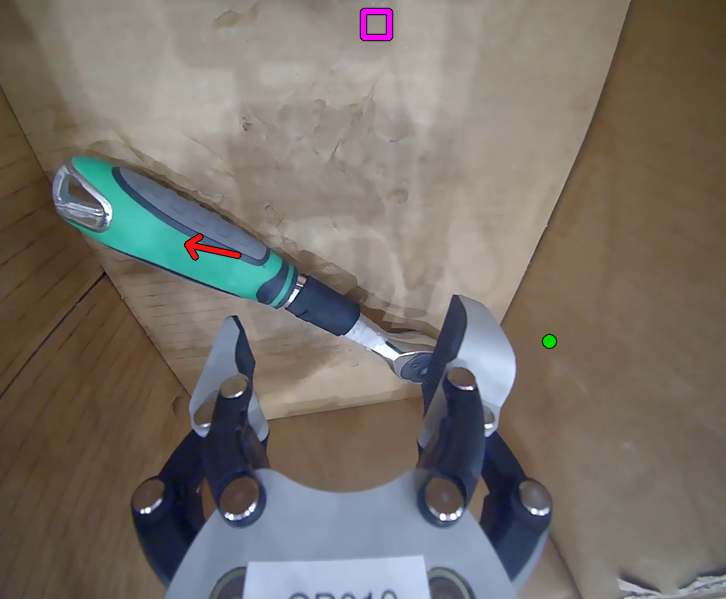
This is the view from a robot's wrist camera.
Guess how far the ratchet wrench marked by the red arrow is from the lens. 100 millimeters
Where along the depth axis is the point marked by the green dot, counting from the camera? 159 millimeters
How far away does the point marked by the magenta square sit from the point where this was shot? 82 millimeters
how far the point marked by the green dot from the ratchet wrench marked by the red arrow 193 millimeters
